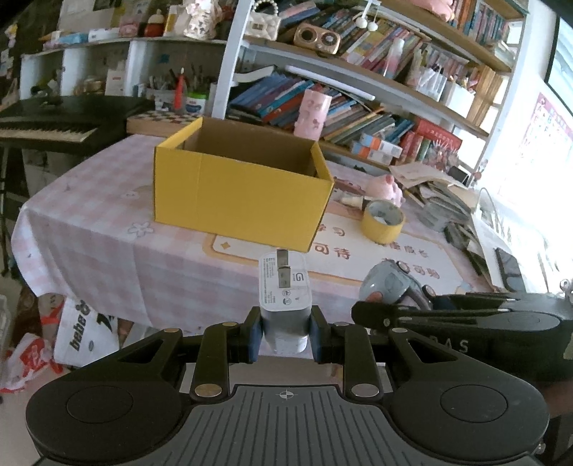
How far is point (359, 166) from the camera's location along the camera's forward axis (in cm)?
88.4

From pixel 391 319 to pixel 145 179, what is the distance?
48.6cm

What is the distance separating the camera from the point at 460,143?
84.8cm

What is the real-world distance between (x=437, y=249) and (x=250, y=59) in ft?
3.12

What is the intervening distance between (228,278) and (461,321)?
0.28 metres

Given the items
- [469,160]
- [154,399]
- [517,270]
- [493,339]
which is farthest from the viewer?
[469,160]

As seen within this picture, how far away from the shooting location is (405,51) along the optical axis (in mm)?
656

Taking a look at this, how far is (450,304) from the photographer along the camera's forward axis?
0.18 m

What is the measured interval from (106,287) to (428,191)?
0.84m

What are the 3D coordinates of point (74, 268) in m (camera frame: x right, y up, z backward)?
(-0.375, -0.038, -0.359)

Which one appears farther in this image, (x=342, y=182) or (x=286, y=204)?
(x=342, y=182)

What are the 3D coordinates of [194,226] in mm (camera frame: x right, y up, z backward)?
(-135, 30, -371)

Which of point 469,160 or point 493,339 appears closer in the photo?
point 493,339

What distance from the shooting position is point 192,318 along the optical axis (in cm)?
39.6

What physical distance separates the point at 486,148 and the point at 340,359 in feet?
3.43

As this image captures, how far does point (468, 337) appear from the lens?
9.4 cm

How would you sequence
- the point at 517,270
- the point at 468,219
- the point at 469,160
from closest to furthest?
the point at 517,270 < the point at 468,219 < the point at 469,160

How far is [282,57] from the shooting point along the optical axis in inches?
32.84

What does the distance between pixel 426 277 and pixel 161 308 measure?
1.527 ft

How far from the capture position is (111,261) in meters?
0.34

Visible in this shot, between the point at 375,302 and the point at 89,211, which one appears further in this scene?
the point at 89,211

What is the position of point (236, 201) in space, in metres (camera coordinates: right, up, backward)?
(-0.069, 0.060, -0.347)

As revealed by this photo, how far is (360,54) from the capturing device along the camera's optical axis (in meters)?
0.69
